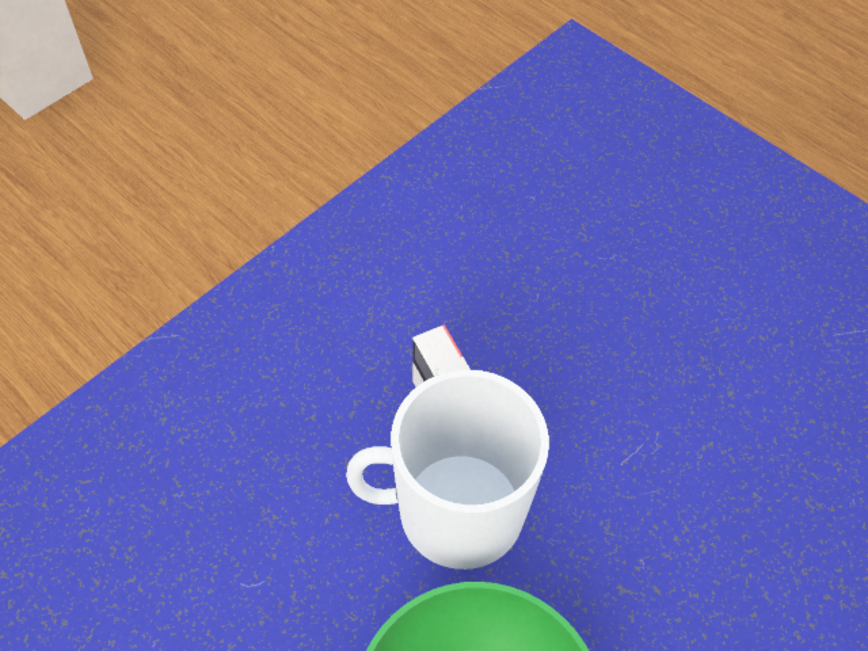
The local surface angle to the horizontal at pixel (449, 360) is 0°.
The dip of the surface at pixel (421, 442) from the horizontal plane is 88°.
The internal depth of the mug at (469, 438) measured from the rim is 0.11m.
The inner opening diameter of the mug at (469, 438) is 0.08m.
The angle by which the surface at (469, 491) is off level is 0°.
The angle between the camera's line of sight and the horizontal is 58°.
